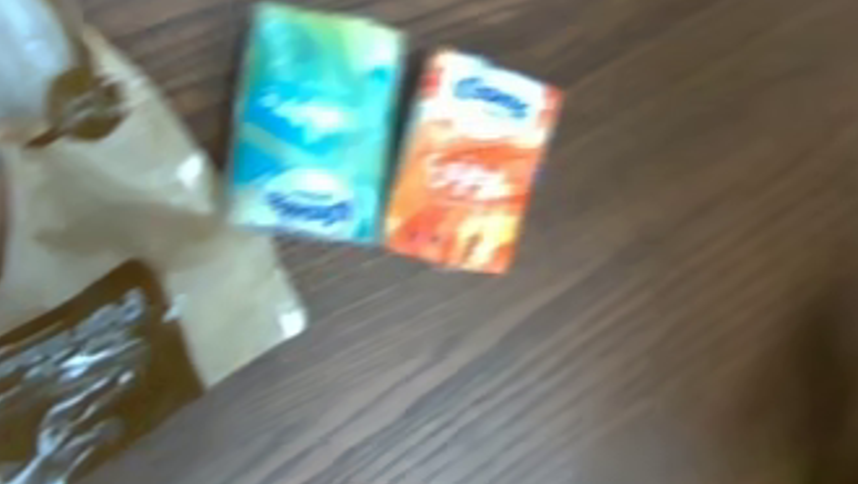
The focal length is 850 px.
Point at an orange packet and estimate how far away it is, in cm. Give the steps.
Pixel: (484, 113)
Edge pixels: (437, 264), (499, 68)
Size in the image = √((499 - 437)² + (264 - 68)²) = 206 px
True size ≈ 7.3 cm
Distance = focal length × true size / size in the image = 850 × 7.3 / 206 = 30.1 cm
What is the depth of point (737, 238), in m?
0.383
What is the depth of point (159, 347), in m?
0.279
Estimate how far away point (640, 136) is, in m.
0.354
